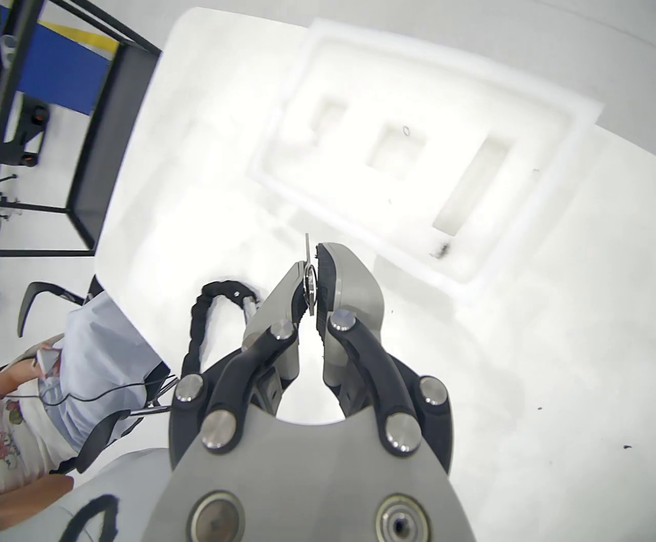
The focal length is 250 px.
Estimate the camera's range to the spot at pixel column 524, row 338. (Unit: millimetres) 241 millimetres
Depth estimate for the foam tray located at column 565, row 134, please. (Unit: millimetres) 193 millimetres
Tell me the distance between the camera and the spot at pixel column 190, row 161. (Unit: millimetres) 413 millimetres
